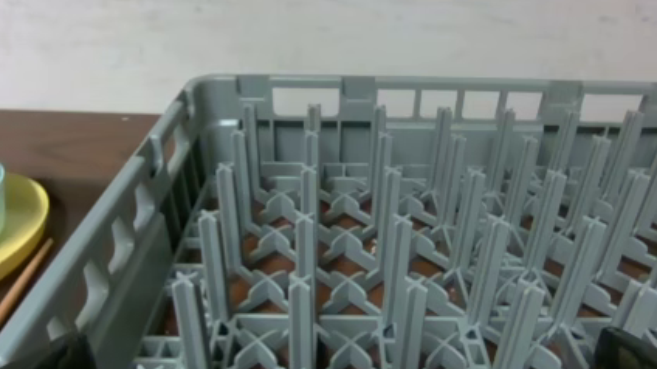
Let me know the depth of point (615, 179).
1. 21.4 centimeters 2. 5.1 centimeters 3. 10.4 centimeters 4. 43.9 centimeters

4. 43.9 centimeters

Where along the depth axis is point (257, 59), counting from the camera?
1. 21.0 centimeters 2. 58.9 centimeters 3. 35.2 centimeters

2. 58.9 centimeters

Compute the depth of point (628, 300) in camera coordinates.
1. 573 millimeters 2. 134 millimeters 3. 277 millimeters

3. 277 millimeters

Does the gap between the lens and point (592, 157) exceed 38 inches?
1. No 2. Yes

1. No

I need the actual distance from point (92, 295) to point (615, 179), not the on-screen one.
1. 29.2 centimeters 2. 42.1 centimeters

2. 42.1 centimeters

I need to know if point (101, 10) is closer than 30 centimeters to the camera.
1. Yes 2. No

2. No

